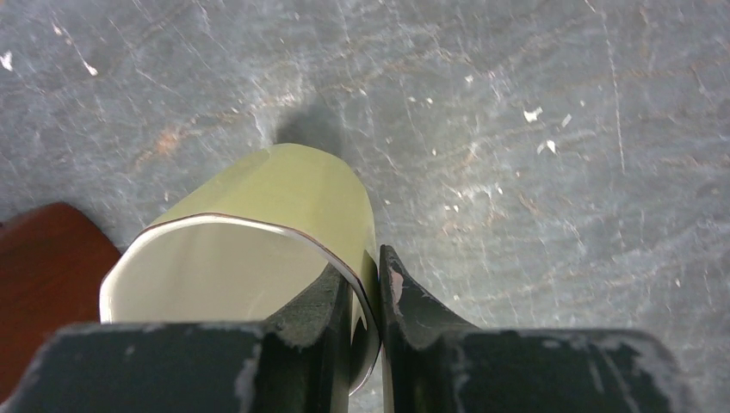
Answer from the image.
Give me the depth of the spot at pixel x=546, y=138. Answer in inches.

Looking through the camera, the spot at pixel x=546, y=138 is about 9.3 in away.

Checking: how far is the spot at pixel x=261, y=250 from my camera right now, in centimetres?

Seen from the camera, the spot at pixel x=261, y=250 lies at a depth of 19.0 cm.

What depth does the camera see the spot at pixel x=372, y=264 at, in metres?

From where the picture was taken, the spot at pixel x=372, y=264 is about 0.139 m away.

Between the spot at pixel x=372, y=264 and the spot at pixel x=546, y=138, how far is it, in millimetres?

Taking depth into account, the spot at pixel x=546, y=138 and the spot at pixel x=372, y=264 are 162 mm apart.

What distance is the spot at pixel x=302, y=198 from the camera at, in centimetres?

The spot at pixel x=302, y=198 lies at roughly 13.3 cm from the camera.

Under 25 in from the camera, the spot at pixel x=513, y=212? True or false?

True.

